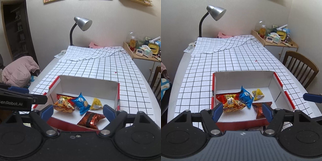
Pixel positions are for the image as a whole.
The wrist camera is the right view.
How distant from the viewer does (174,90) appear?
39.9cm

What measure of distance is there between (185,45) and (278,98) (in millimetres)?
1125

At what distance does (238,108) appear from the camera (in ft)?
1.103

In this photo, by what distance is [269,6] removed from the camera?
0.894 meters

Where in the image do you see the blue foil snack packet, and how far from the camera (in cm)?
[245,97], 36.9 cm

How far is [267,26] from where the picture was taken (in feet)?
3.549

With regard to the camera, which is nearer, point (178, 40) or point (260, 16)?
point (178, 40)

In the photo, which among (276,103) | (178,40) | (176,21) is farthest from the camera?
(178,40)

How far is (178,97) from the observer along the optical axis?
0.378m

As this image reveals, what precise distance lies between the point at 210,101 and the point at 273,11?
1301mm

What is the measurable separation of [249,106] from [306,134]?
343 millimetres

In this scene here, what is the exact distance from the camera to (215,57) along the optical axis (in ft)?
2.177

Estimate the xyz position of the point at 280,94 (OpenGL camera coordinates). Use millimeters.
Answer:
(167, -59, -370)

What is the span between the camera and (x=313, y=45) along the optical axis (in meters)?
0.837

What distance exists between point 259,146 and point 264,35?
112.5cm

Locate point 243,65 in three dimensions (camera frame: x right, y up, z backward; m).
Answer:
(0.011, 0.098, -0.617)

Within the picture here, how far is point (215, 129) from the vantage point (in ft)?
0.206
